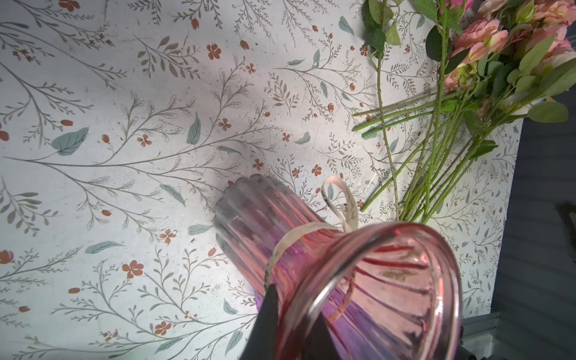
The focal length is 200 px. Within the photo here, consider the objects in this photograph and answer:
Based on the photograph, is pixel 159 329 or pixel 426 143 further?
pixel 426 143

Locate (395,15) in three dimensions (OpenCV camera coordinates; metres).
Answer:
(0.187, -0.270, 0.353)

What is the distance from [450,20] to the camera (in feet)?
1.196

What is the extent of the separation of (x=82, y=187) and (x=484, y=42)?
2.126ft

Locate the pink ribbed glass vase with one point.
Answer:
(389, 280)

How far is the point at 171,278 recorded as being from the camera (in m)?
0.240

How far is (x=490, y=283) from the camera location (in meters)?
0.568

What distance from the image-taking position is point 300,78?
11.33 inches

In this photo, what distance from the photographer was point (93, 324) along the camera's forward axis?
213mm

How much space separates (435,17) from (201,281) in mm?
546

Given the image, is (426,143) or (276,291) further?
(426,143)

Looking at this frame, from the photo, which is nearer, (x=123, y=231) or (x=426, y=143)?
(x=123, y=231)

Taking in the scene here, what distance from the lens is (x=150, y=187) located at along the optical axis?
0.736 feet

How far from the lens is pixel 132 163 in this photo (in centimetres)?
21.6

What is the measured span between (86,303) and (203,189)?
6.16 inches

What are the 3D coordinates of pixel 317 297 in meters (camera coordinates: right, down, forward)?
(0.010, 0.037, 0.068)

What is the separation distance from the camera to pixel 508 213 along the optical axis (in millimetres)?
618

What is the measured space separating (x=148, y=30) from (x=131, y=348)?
0.328 meters
